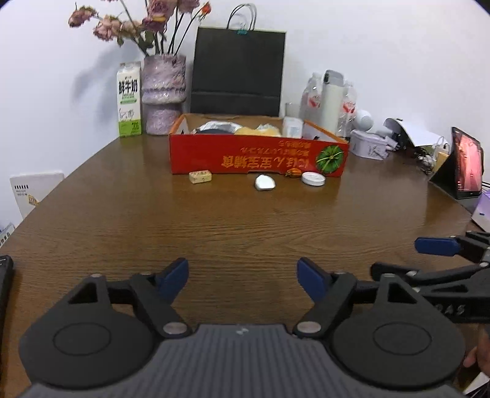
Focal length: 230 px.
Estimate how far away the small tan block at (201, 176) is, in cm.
36.0
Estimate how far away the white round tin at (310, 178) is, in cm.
38.6
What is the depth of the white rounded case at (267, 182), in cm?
35.0
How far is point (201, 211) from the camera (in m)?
0.286
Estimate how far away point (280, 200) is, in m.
0.324
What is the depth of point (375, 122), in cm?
75.2
